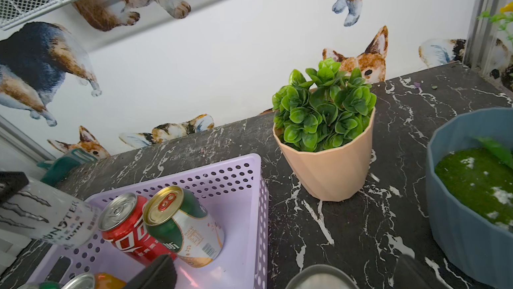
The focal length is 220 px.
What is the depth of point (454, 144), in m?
0.250
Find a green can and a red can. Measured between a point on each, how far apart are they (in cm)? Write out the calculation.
Green can: pixel (178, 221), depth ≈ 27.5 cm
Red can: pixel (120, 224), depth ≈ 28.9 cm
Gap across the image ≈ 8.2 cm
Depth gap = 28.9 - 27.5 = 1.4 cm
Total distance = √(gap across the image² + depth gap²) = √(8.2² + 1.4²) = 8.3 cm
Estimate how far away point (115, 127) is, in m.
0.658
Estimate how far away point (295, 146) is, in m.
0.299
